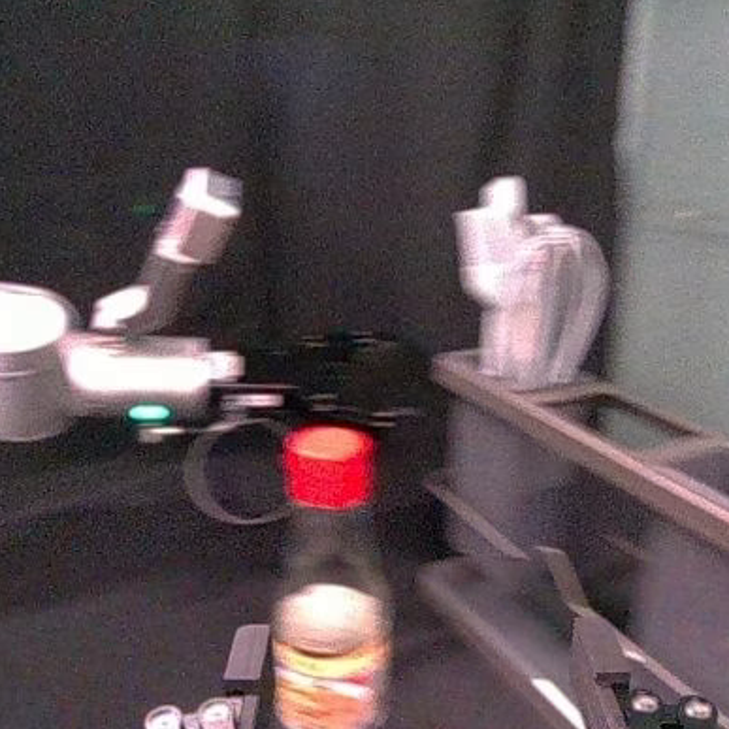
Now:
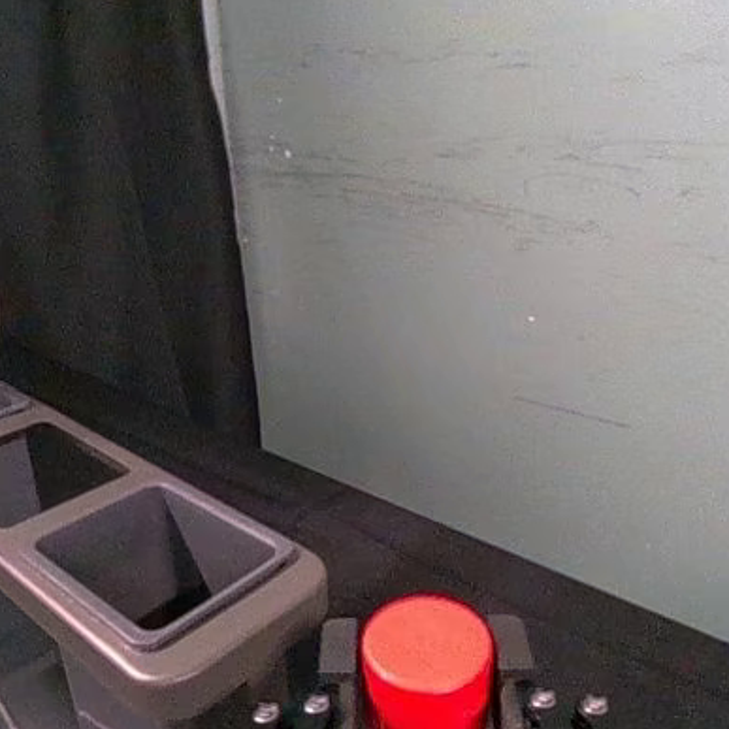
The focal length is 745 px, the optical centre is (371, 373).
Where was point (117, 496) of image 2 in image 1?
[703, 446]
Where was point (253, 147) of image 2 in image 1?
[651, 205]
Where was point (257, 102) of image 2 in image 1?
[664, 165]
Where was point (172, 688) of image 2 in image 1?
out of view
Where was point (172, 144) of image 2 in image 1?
[578, 196]
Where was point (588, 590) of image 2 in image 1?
out of view
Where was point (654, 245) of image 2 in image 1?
out of view
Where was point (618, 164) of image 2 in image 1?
out of view
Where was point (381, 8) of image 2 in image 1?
out of view
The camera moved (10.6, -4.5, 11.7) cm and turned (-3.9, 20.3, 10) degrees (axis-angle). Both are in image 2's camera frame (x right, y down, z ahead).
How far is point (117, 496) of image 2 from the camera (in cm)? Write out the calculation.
Same point in image 1: (703, 446)
Lens distortion: small
Corrected for the turn = (703, 446) rotated by (3.9, -20.3, -10) degrees = (423, 359)
Parallax in x = 423 − 117 = 306 px
Pixels from centre = 423 − 371 = 52 px
Depth = (focal length × move right − pixels from centre × move ahead) / parallax = (745 × 10.6 − 52 × 11.7) / 306 = (7897 − 608.4) / 306 = 7288.6 / 306 = 23.8 cm
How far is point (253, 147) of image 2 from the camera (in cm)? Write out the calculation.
Same point in image 1: (651, 205)
Lens distortion: small
Corrected for the turn = (651, 205) rotated by (3.9, -20.3, -10) degrees = (343, 140)
Parallax in x = 343 − 253 = 90 px
Pixels from centre = 343 − 371 = -28 px
Depth = (focal length × move right − pixels from centre × move ahead) / parallax = (745 × 10.6 − (-28) × 11.7) / 90 = (7897 − (-327.6)) / 90 = 8224.6 / 90 = 91.4 cm
